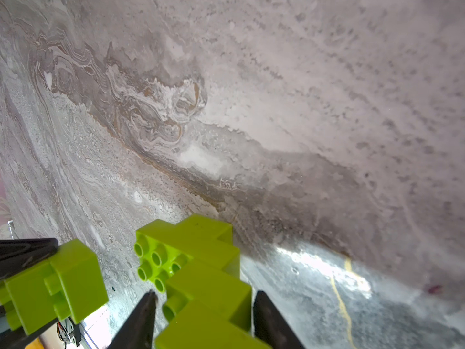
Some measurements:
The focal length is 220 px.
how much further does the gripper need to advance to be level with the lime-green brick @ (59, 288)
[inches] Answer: Approx. 0.7 inches.
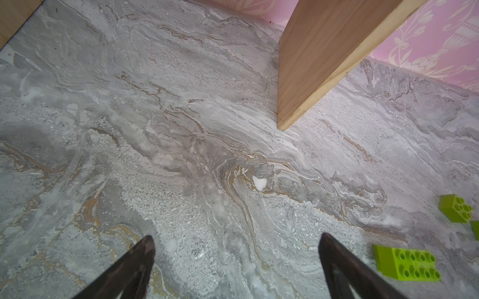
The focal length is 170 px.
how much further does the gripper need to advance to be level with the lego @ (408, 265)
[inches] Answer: Approx. 2.3 inches.
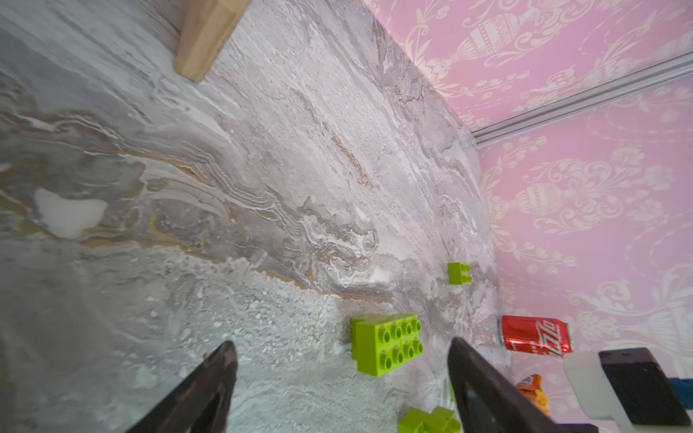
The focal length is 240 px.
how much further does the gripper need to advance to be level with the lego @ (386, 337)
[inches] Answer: Approx. 2.4 inches.
